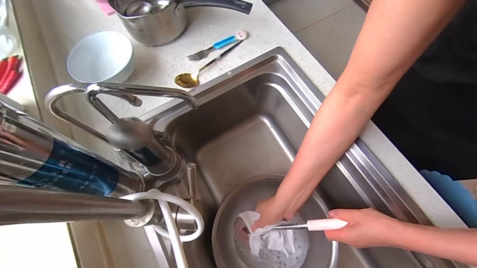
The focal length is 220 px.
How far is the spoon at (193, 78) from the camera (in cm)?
50.3
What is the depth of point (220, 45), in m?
0.52
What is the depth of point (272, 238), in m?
0.46
